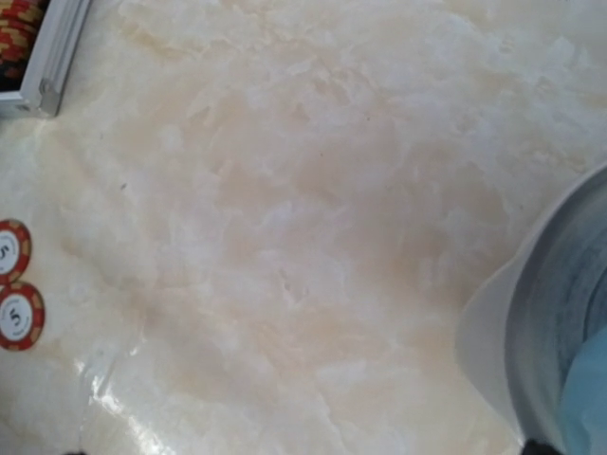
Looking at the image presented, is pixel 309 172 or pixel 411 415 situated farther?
pixel 309 172

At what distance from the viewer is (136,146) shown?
0.865 ft

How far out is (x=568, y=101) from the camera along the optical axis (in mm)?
227

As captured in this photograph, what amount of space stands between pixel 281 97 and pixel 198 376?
0.495ft

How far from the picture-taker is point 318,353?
0.224m

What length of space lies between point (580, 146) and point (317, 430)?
7.51 inches

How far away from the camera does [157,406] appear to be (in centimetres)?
23.2

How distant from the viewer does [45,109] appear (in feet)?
0.885

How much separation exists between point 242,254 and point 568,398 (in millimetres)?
161

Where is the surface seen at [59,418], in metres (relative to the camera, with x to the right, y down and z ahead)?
(-0.132, 0.105, 0.239)

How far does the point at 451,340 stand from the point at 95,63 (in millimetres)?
261

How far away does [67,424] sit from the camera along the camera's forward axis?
0.781 ft

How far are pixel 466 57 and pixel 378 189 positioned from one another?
0.286 feet

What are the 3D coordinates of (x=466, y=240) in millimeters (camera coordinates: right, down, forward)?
(79, 6, 223)

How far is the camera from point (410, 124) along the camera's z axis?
0.239 meters

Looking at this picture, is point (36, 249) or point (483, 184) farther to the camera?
point (36, 249)

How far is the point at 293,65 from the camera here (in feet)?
0.843

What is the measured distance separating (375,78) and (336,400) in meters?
0.164

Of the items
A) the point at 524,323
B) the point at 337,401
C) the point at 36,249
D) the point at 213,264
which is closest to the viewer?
the point at 524,323

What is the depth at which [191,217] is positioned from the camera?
24.9 cm

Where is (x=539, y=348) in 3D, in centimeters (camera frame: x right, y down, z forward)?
(10.5, 5.3, 19.6)

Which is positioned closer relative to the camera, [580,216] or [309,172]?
[580,216]

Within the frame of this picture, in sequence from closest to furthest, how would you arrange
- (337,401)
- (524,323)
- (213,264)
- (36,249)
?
(524,323) < (337,401) < (213,264) < (36,249)
